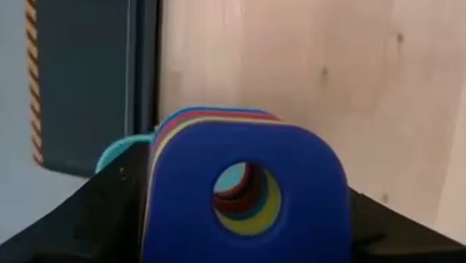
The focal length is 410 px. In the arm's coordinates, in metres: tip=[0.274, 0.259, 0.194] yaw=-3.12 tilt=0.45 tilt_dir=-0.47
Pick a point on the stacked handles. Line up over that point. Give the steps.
Stacked handles: at (183, 202)
Spot straight below the gripper: (297, 82)
Offset right in the picture ≈ 0.010 m (measured parallel to the ground, though from here the point appears left of the landing spot)
Offset up in the picture ≈ 0.008 m (measured parallel to the ground, though from here the point appears below the landing spot)
Picture right, in the arm's axes = (cos(yaw), sin(yaw)) = (cos(-3.12), sin(-3.12)) = (-1.000, -0.022)
Picture up, in the arm's axes = (-sin(yaw), cos(yaw)) = (0.022, -1.000)
Move = offset right × picture right + offset up × picture up = 0.010 × (-1.000, -0.022) + 0.008 × (0.022, -1.000) = (-0.010, -0.008) m
Goal = tip + move = (0.274, 0.259) + (-0.010, -0.008) = (0.264, 0.251) m
Length of the move = √((-0.010)² + (-0.008)²) = 0.013 m
Lined up already (within 0.02 m)? 0.013 < 0.02, so yes
